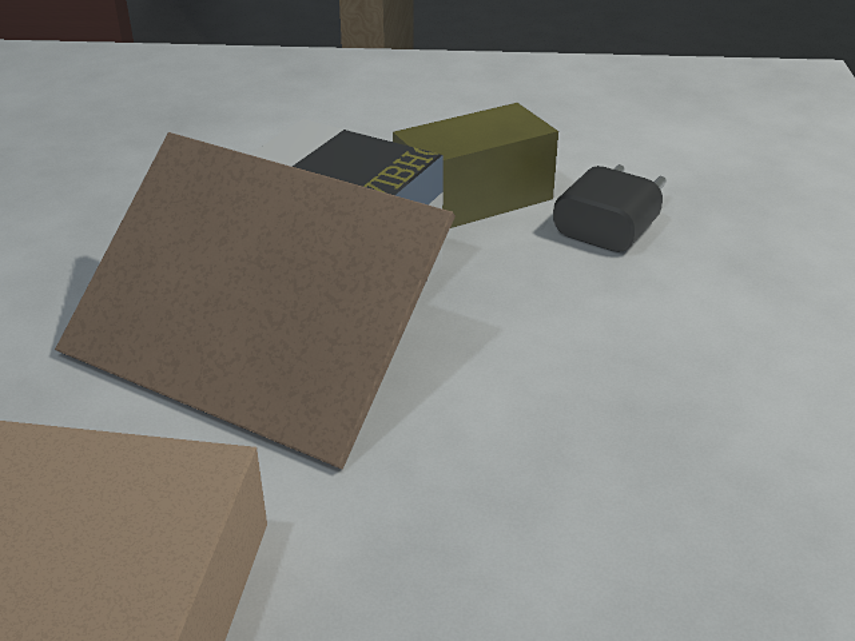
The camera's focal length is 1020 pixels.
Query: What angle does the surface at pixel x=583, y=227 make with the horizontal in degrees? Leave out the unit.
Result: 90
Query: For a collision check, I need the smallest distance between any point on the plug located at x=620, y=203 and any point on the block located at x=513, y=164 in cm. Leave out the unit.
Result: 1.2
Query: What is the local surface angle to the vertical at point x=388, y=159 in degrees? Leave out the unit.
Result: 90
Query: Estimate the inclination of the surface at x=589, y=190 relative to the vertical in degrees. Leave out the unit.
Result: 90
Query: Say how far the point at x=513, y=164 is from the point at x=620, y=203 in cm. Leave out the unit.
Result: 4.9
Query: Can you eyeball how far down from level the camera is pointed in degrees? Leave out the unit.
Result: 36
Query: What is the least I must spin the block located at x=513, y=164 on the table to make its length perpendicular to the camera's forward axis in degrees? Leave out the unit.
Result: 28
